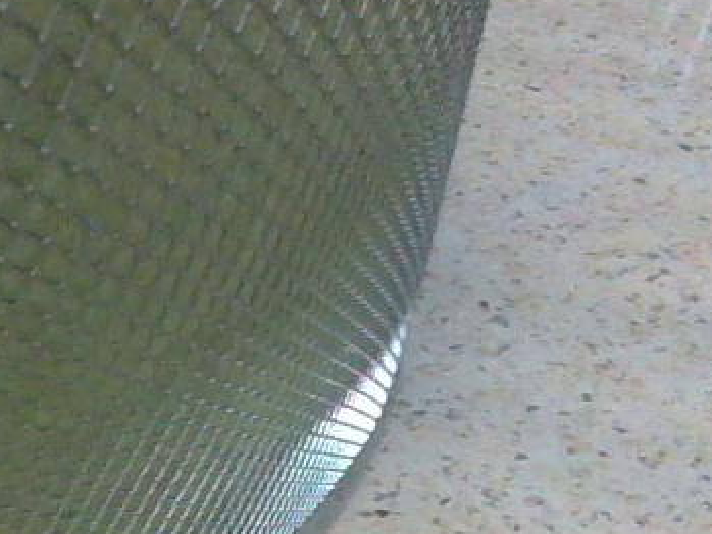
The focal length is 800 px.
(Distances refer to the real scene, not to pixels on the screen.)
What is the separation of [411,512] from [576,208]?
4.79 inches

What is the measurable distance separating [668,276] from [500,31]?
14.1 cm

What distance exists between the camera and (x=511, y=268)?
0.241m

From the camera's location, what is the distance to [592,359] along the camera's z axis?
0.217 metres

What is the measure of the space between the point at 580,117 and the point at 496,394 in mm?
130

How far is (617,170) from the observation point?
0.275m

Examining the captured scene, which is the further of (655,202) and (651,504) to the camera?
(655,202)

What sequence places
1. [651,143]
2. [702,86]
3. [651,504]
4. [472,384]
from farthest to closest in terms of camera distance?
1. [702,86]
2. [651,143]
3. [472,384]
4. [651,504]

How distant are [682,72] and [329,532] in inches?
9.12

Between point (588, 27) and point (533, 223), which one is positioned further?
point (588, 27)

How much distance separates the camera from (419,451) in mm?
194

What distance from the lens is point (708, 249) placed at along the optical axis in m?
0.249

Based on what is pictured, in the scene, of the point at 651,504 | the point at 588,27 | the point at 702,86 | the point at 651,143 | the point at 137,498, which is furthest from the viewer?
the point at 588,27

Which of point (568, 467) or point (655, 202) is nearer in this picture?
point (568, 467)

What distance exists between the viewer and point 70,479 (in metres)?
0.100

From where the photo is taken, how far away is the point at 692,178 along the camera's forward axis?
0.273 m

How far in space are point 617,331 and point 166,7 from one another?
0.179m

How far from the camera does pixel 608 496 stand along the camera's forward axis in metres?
0.187

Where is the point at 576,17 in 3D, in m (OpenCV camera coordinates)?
(0.089, -0.101, 0.346)

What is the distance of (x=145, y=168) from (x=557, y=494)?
140 millimetres

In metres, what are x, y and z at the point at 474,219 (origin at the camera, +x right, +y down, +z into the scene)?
(0.036, -0.014, 0.256)

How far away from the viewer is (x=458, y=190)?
26.5 cm

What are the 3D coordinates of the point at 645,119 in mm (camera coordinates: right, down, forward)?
(101, -51, 296)
